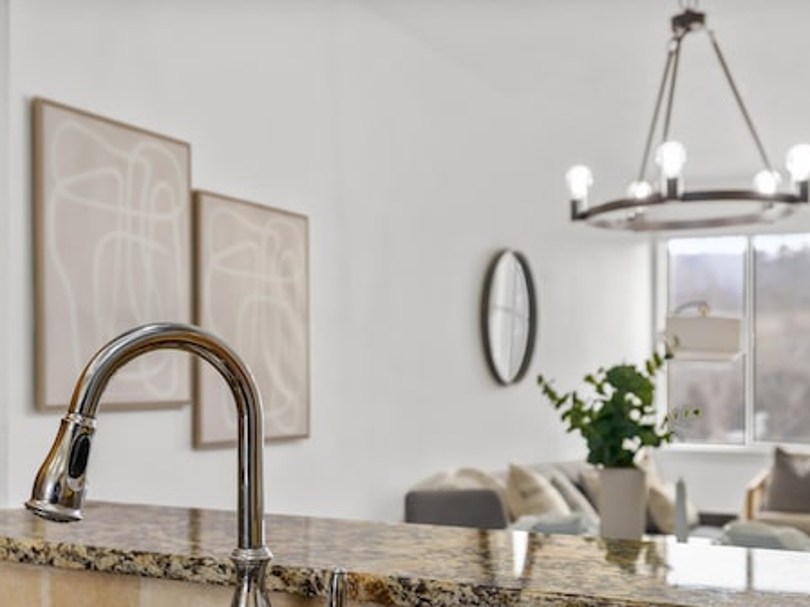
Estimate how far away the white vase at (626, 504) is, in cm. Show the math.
Edges: (623, 467), (623, 540)
True size ≈ 20.9 cm
Size in the image = 540 − 467 = 73 px
Focal length ≈ 1080 px
Depth = focal length × true size / size in the image = 1080 × 20.9 / 73 = 309.2 cm
